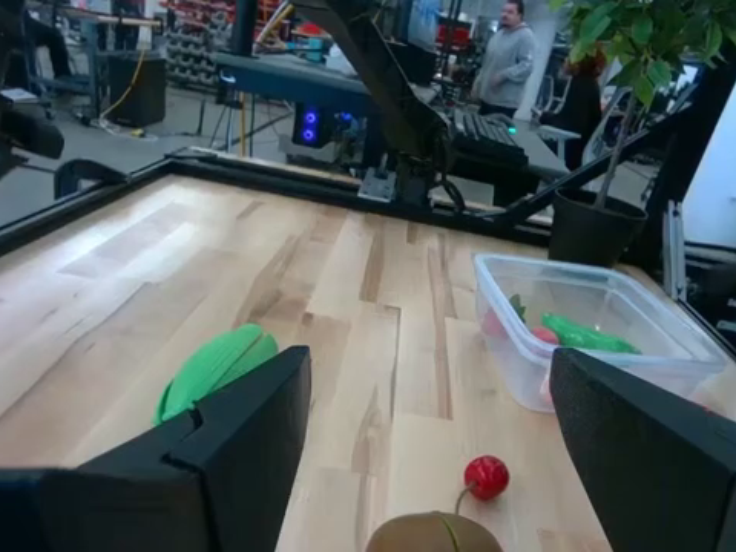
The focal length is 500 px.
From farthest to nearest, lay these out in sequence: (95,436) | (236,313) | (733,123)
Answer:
(733,123) → (236,313) → (95,436)

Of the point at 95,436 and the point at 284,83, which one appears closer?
the point at 95,436

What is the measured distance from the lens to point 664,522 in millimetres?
68

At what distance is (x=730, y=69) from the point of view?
0.622 m

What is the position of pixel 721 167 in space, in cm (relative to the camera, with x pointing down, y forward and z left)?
(-76.0, 336.6, -248.2)

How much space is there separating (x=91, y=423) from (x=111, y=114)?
156.27 inches

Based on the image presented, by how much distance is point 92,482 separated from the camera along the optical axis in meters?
0.040

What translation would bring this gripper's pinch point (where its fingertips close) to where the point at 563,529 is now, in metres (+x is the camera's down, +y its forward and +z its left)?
(0.124, 0.166, -0.097)

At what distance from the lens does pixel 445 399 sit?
0.373 meters

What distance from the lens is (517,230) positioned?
0.746 metres

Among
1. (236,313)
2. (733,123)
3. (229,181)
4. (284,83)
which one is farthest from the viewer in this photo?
(733,123)

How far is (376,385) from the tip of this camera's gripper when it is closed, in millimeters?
272

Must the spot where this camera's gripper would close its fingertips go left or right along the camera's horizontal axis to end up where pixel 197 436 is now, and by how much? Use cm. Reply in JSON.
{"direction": "left", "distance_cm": 3.7}

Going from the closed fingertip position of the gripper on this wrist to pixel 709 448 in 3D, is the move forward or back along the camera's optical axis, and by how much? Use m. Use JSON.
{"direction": "back", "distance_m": 0.047}

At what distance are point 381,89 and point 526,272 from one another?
29.0 centimetres

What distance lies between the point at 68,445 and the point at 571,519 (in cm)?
28.8

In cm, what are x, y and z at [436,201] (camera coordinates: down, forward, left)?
(-11.9, 79.2, -10.9)

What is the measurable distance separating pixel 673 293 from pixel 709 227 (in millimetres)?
3566

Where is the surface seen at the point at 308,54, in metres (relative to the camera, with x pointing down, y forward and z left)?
(-0.557, 1.256, 0.147)

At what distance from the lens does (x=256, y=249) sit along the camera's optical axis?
55.9cm

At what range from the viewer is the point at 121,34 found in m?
3.681

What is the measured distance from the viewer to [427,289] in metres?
0.543

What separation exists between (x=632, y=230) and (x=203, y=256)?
0.519 m

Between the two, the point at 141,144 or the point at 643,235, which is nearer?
the point at 643,235

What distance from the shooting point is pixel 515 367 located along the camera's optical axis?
0.395m

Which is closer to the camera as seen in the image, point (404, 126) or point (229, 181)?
point (404, 126)

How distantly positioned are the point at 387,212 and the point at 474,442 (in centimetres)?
46.5
